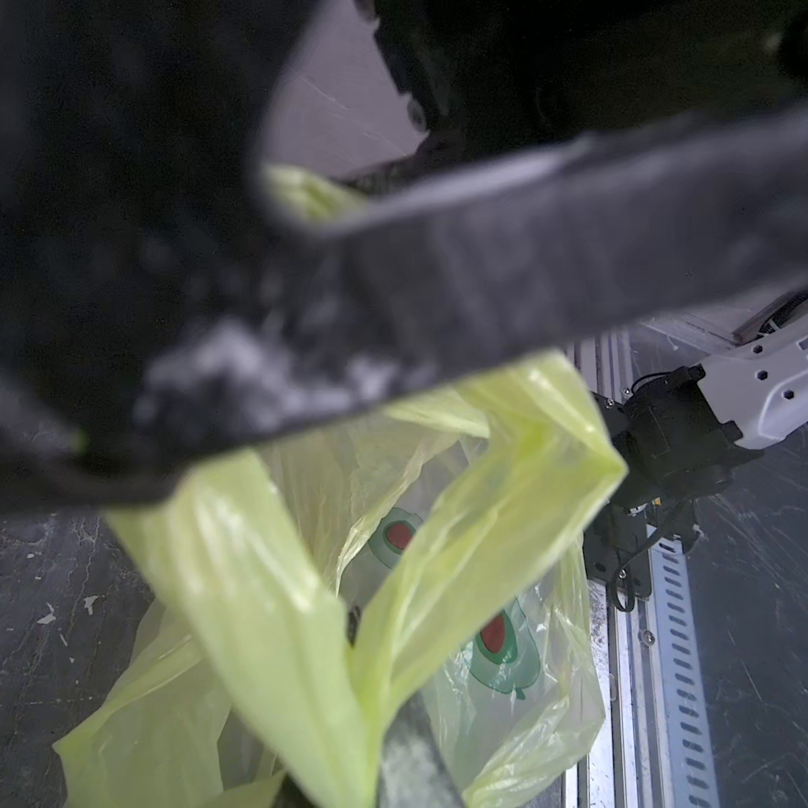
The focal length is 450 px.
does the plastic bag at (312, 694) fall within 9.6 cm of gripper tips yes
